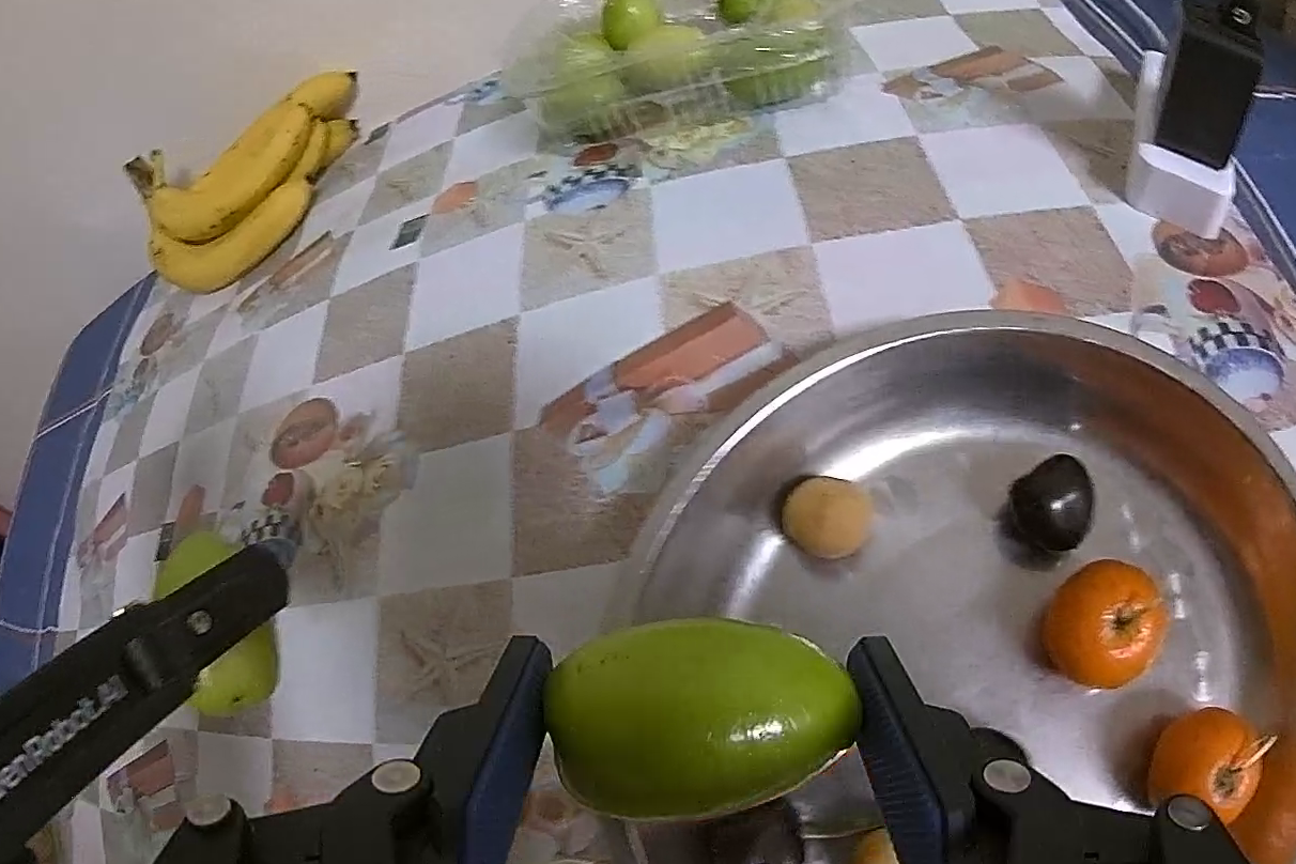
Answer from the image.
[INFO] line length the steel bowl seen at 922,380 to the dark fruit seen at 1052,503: 6 cm.
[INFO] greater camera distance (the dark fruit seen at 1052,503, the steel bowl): The steel bowl.
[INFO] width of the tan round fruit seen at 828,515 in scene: 3 cm.
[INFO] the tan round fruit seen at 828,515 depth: 20 cm.
